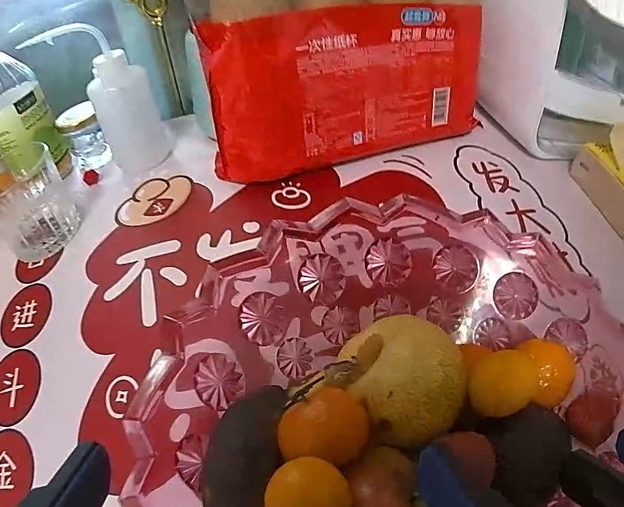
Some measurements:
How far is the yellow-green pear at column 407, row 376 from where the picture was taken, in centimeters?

16.8 centimeters

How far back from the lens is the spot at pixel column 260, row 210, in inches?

13.6 inches

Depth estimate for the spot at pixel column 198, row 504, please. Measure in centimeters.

14.6 centimeters

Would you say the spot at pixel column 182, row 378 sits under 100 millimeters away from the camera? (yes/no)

No

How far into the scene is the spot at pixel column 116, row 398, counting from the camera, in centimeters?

23.1 centimeters

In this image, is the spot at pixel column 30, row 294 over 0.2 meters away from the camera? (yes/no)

Yes

